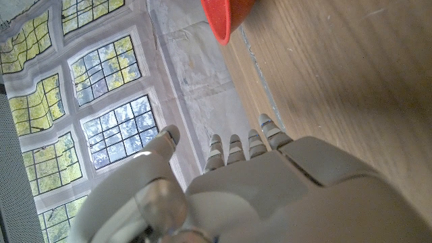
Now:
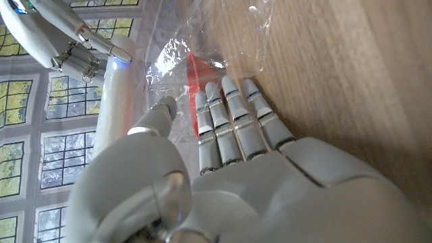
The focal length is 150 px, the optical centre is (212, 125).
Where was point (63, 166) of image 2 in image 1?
[106, 146]
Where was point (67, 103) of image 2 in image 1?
[90, 85]
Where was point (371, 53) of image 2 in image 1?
out of view
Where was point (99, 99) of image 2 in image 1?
[116, 71]
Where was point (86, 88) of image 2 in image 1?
[100, 63]
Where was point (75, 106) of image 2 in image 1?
[98, 85]
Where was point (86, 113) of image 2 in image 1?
[109, 90]
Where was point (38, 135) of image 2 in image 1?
[78, 122]
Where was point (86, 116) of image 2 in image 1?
[109, 92]
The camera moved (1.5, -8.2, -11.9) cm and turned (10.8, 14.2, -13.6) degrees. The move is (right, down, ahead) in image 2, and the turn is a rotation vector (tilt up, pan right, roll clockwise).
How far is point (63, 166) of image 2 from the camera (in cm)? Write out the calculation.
Same point in image 1: (106, 146)
Lens distortion: small
Corrected for the turn = (106, 146) rotated by (-10.8, -14.2, 13.6) degrees = (25, 146)
Disparity in x = 25 − 63 = -38 px
Pixels from centre = 25 − 212 = -187 px
Depth = (focal length × move right − pixels from centre × move ahead) ÷ disparity = (150 × 1.5 − (-187) × (-11.9)) ÷ (-38) = (225 − 2225.3) ÷ (-38) = -2000.3 ÷ (-38) = 52.6 cm
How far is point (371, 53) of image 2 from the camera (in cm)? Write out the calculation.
Same point in image 1: out of view, so can't triangulate
Depth by eye ≈ 7.2 cm
